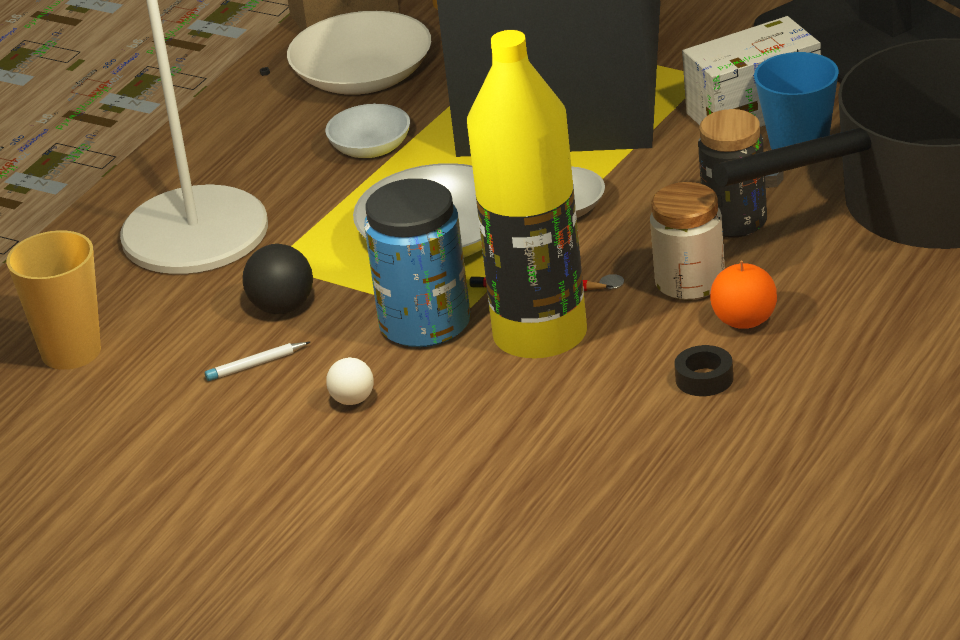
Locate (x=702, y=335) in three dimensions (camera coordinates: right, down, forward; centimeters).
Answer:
(20.4, 1.4, 271.6)

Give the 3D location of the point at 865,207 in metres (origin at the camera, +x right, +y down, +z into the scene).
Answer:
(0.367, -0.107, 2.818)

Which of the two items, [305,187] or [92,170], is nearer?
[305,187]

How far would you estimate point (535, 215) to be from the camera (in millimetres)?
2625

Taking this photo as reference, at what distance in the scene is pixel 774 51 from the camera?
2975 millimetres

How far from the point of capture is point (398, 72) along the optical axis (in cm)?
309.6

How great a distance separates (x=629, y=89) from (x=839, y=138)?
0.934 ft

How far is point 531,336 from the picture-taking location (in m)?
2.70

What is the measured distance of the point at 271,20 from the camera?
5.19 m

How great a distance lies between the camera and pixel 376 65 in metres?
3.18

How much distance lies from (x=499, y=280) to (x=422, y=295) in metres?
0.08

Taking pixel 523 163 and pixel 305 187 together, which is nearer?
pixel 523 163

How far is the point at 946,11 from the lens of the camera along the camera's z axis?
3138 millimetres

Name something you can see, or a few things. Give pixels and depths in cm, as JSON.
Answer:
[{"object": "cup", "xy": [58, 296], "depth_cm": 271.6}]

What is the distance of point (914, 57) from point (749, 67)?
16.9cm

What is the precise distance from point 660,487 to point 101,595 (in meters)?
0.48

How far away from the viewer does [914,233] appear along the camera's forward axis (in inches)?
109.88

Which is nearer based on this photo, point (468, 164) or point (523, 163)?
point (523, 163)
